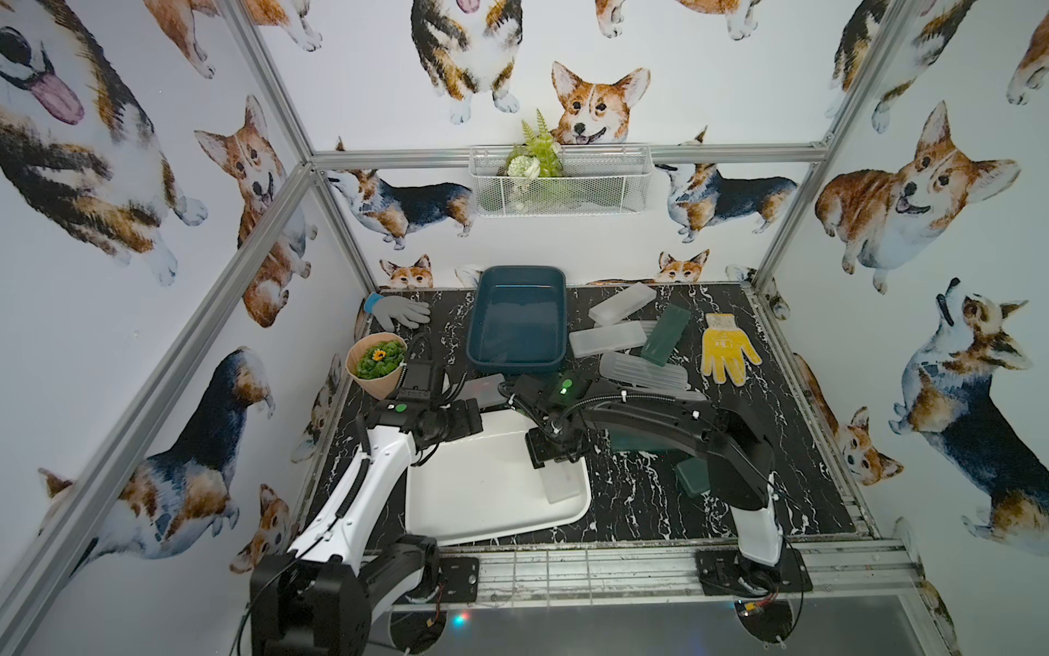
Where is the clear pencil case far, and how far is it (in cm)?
(610, 309), 113.9 cm
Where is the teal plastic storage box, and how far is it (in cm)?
(517, 318), 115.9 cm
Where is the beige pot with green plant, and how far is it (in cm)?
(370, 356), 93.2 cm
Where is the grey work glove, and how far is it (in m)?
(389, 309), 1.185 m
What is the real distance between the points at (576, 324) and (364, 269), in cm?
63.2
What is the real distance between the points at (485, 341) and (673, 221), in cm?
61.2
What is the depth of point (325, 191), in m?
0.982
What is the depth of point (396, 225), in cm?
111.5
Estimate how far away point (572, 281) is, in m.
1.279
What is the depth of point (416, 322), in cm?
114.7
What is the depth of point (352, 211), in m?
1.066
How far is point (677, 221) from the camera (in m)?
1.131
